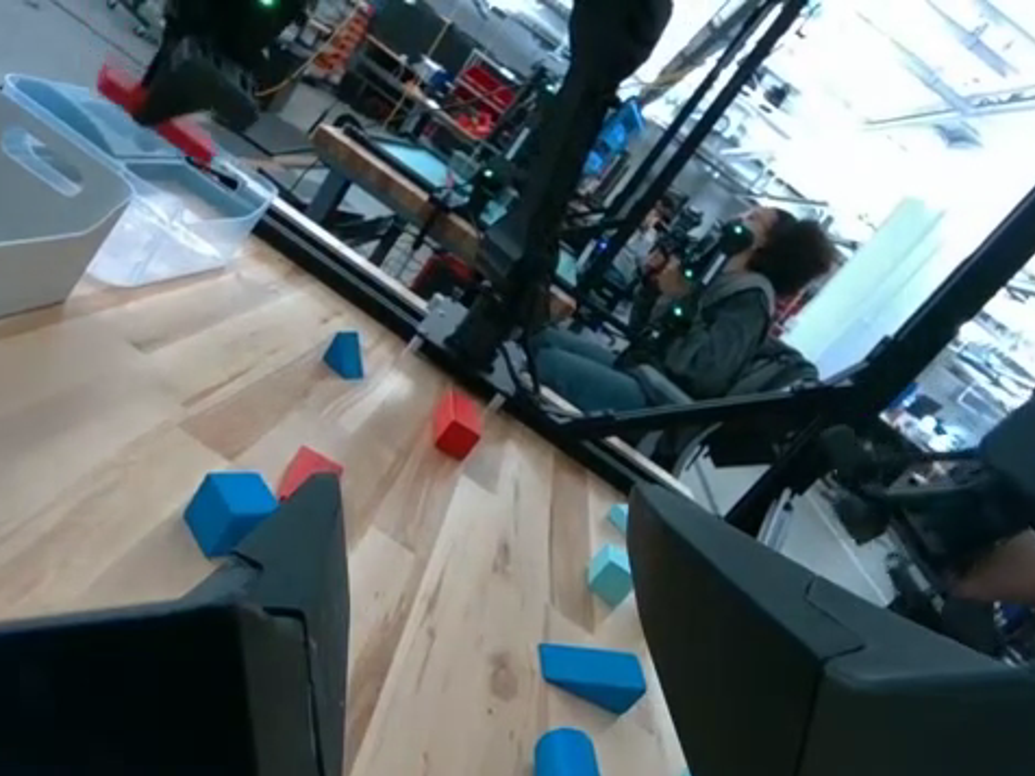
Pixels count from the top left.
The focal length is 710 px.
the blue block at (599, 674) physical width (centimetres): 3.3
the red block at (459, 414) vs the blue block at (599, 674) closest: blue block
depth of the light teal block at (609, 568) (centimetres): 54.6
